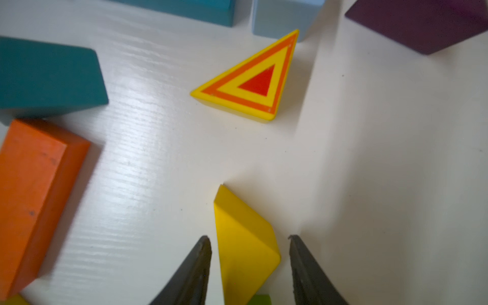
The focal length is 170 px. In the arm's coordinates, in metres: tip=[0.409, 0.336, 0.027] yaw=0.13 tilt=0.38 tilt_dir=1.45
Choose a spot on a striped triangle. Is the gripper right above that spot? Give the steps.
Striped triangle: pixel (253, 87)
Spot straight below the gripper: (248, 246)
Error right in the picture ≈ 0.000 m
Error up in the picture ≈ 0.079 m
Picture right, in the arm's axes = (cos(yaw), sin(yaw)) = (cos(0.13), sin(0.13)) = (0.992, 0.130)
Picture up, in the arm's axes = (-sin(yaw), cos(yaw)) = (-0.130, 0.992)
Move = error right · picture right + error up · picture up = 0.000 · (0.992, 0.130) + 0.079 · (-0.130, 0.992) = (-0.010, 0.078) m
Goal = tip + move = (0.409, 0.336) + (-0.010, 0.078) = (0.399, 0.414) m
Length of the move = √((-0.010)² + 0.078²) = 0.079 m
Lined up (within 0.02 m)? 0.079 ≥ 0.02, so no
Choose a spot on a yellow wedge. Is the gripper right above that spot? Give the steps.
Yellow wedge: pixel (238, 219)
Spot straight below the gripper: (248, 246)
Error right in the picture ≈ -0.006 m
Error up in the picture ≈ 0.020 m
Picture right, in the arm's axes = (cos(yaw), sin(yaw)) = (cos(0.13), sin(0.13)) = (0.992, 0.130)
Picture up, in the arm's axes = (-sin(yaw), cos(yaw)) = (-0.130, 0.992)
Move = error right · picture right + error up · picture up = -0.006 · (0.992, 0.130) + 0.020 · (-0.130, 0.992) = (-0.009, 0.019) m
Goal = tip + move = (0.409, 0.336) + (-0.009, 0.019) = (0.400, 0.355) m
Length of the move = √((-0.009)² + 0.019²) = 0.021 m
Lined up (within 0.02 m)? 0.021 ≥ 0.02, so no
